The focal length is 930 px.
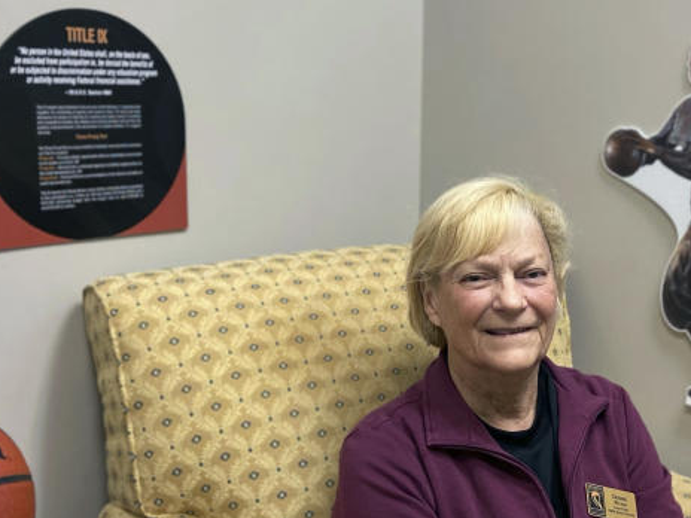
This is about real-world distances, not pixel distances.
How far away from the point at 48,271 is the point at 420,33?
100 centimetres

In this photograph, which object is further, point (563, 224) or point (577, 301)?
point (577, 301)

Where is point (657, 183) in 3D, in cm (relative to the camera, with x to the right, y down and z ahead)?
(60, -15, 175)

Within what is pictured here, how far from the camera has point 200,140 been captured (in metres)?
1.77

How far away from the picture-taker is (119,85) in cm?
165

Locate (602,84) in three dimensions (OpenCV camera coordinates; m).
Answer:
(0.51, -0.35, 1.82)

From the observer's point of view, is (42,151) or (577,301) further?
(577,301)

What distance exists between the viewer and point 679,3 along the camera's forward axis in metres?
1.69

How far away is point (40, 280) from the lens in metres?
1.62

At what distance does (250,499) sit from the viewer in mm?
1503

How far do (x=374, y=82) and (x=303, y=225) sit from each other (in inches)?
14.2

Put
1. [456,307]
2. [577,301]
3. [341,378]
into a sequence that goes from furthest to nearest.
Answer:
[577,301], [341,378], [456,307]

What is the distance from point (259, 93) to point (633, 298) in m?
0.85

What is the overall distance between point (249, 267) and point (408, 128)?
632 mm

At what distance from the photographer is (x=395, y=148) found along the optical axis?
212 cm

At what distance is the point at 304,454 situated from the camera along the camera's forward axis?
1553 mm

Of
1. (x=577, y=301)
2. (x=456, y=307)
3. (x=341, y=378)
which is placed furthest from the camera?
(x=577, y=301)

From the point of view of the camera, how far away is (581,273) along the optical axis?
193 centimetres

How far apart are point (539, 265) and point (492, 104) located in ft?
2.48

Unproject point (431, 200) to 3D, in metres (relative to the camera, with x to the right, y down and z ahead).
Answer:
(0.20, -0.14, 2.17)

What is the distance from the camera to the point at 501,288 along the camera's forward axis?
1327 mm

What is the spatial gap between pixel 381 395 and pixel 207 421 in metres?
0.31
